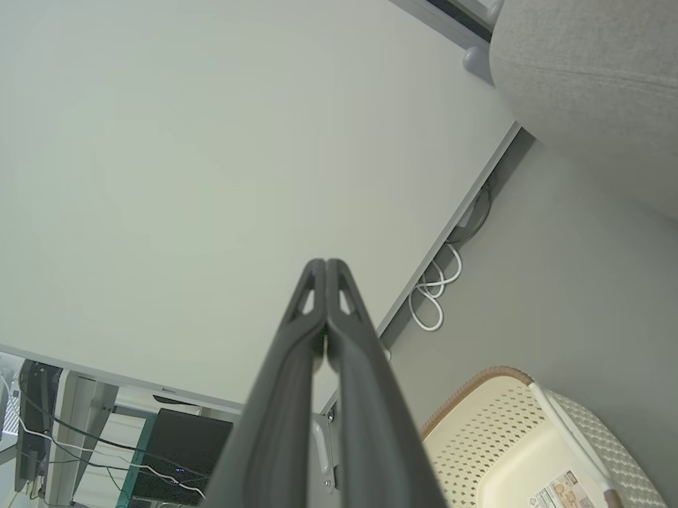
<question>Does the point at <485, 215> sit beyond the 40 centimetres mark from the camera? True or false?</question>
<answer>true</answer>
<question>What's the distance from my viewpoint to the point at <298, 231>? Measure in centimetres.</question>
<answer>Measured from the camera, the point at <298, 231> is 70.4 centimetres away.</answer>
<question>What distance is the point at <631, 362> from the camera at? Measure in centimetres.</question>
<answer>From where the picture was taken, the point at <631, 362> is about 43.5 centimetres away.</answer>
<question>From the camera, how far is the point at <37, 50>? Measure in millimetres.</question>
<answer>The camera sees the point at <37, 50> at a depth of 493 millimetres.</answer>
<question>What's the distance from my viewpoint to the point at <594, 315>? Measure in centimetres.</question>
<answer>The camera sees the point at <594, 315> at a depth of 49.8 centimetres.</answer>
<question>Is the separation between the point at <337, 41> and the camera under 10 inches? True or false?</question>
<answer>false</answer>
